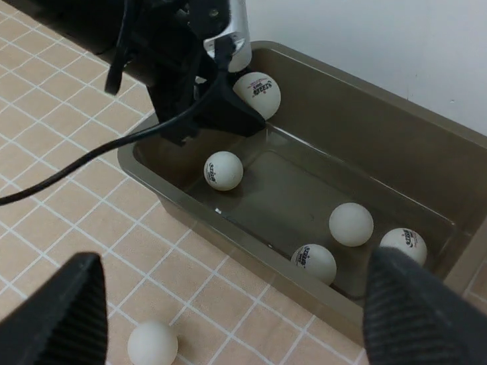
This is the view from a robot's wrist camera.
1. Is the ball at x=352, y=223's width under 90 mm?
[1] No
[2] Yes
2
